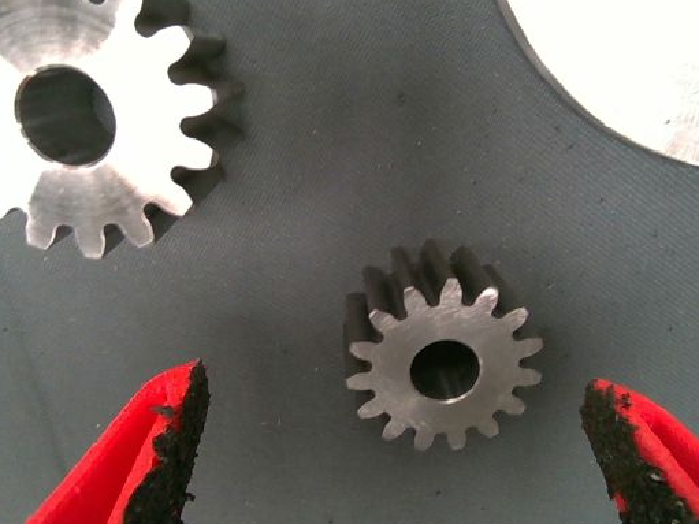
camera to the larger gear located at (64, 115) distance pls
(in meters) No need to be exact. Use a full sentence.
The estimated depth of the larger gear located at (64, 115) from the camera is 0.10 metres.
How far does the spot at pixel (543, 512) lie from the point of view of this shot? (in meters) No need to be exact. Use a full sentence.
In camera coordinates, the spot at pixel (543, 512) has a depth of 0.16 metres.
Could you estimate how far the spot at pixel (556, 275) is from the camera? (in meters) No need to be exact. Use a full sentence.
The range from the camera to the spot at pixel (556, 275) is 0.14 metres.
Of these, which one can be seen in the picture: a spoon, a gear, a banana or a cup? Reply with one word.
Gear
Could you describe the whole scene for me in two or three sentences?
A toothed metal gear with a hole through its center sits between two red gripper fingers with worn black pads. Another gear is partly visible in the upper left, and a bright piece with a smooth curved edge is cut off in the upper right. Everything lies on a dark grey, finely textured surface.
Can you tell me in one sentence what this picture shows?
Two metal gears and part of a smooth, round-edged metal piece rest on a dark grey surface, with red and black gripper fingertips at the lower edges.
Find the distance between the smaller gear located at (446, 365) and the camera. (in meters) No need to be exact. Use a full sentence.
The distance between the lens and the smaller gear located at (446, 365) is 0.12 metres.
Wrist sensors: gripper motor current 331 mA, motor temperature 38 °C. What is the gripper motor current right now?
331 mA
